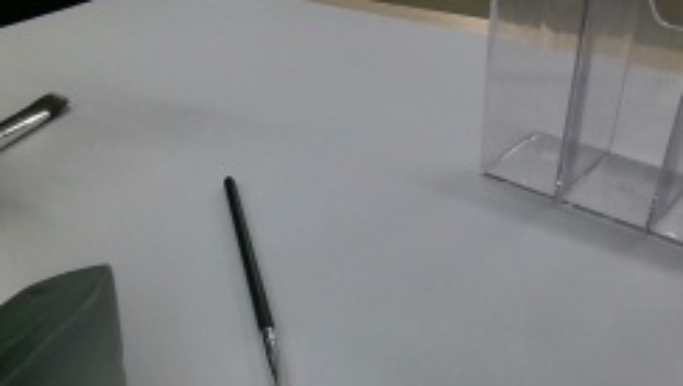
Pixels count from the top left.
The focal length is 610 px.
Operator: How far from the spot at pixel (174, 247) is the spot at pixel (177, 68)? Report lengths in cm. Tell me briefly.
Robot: About 22.3 cm.
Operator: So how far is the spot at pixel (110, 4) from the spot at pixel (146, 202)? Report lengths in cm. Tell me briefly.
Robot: 39.2 cm
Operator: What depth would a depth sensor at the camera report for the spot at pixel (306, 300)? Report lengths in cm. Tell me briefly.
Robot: Estimated at 23.0 cm.
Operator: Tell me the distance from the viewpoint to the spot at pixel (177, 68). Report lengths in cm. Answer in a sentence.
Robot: Its depth is about 45.2 cm.
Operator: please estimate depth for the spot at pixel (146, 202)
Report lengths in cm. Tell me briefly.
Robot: Depth: 29.8 cm.
